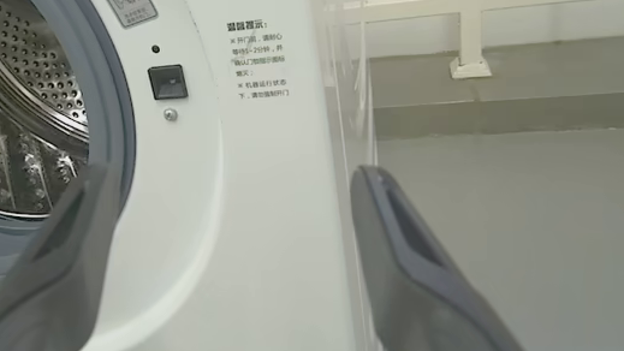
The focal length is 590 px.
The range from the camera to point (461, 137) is 44 inches.
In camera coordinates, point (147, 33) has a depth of 13 inches.
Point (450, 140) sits 44 inches from the camera.
